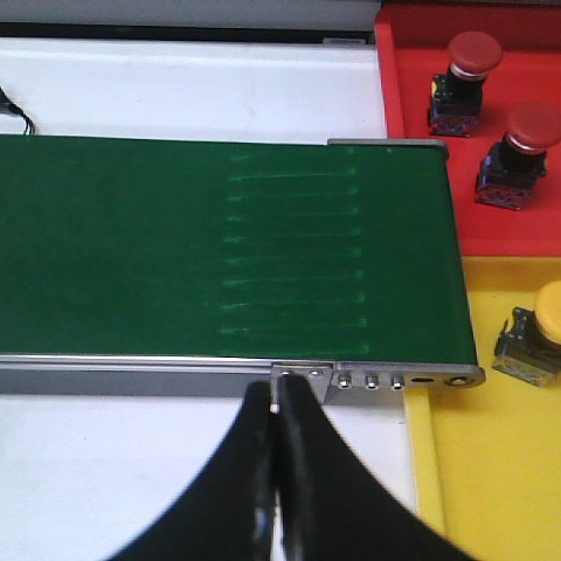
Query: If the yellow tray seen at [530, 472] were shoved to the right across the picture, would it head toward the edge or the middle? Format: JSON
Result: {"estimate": "the edge"}
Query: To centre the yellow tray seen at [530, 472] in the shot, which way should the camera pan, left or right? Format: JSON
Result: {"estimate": "right"}
